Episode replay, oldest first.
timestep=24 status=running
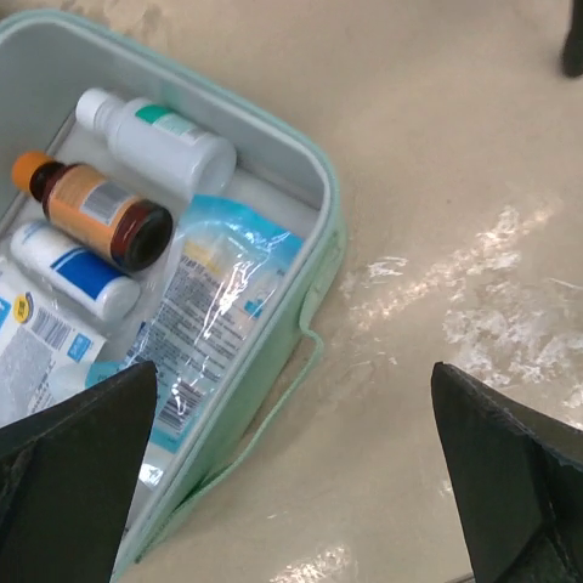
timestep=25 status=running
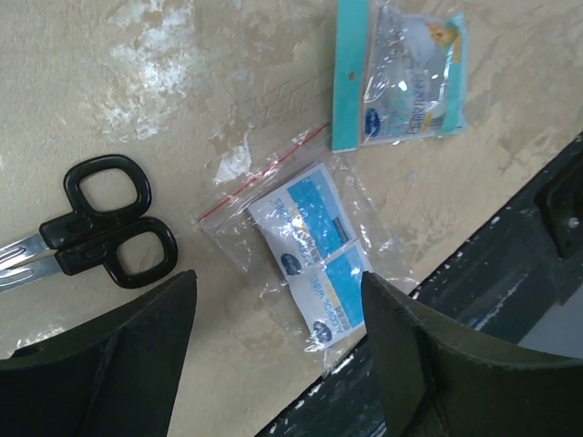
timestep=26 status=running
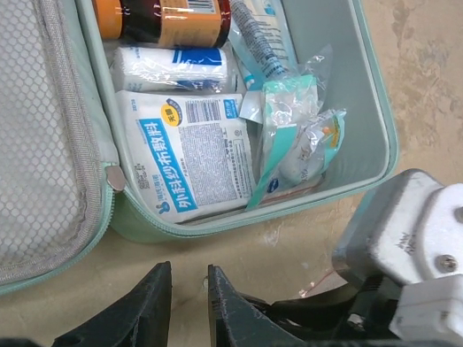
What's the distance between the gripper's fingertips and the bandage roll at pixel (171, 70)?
164 millimeters.
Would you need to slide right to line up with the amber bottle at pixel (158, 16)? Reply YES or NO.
NO.
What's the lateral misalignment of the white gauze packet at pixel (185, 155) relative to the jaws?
Left by 7 millimeters.
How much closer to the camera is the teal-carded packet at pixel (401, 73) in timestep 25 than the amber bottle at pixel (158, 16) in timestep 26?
34 millimeters.
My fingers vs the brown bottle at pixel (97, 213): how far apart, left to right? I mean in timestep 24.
Left by 118 millimeters.
